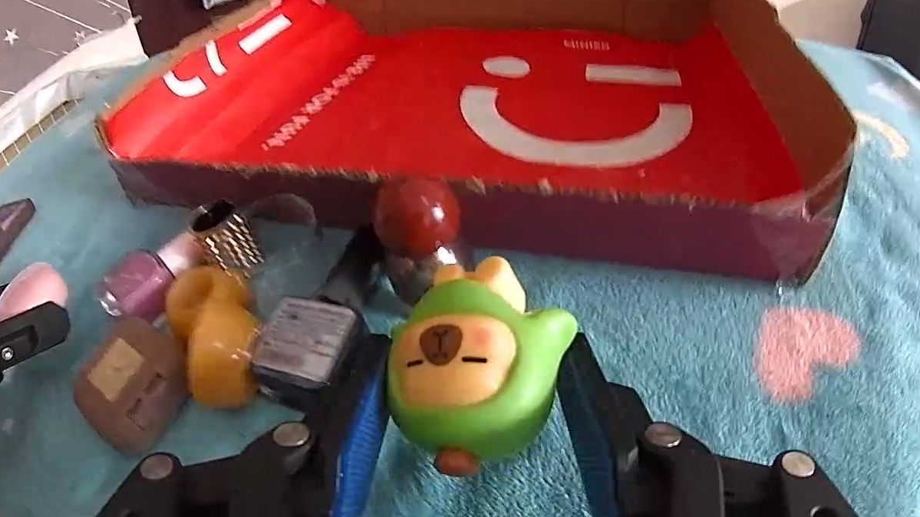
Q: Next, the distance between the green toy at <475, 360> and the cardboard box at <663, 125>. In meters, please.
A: 0.201 m
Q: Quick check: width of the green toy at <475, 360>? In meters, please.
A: 0.039 m
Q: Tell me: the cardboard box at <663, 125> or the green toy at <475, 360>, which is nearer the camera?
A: The green toy
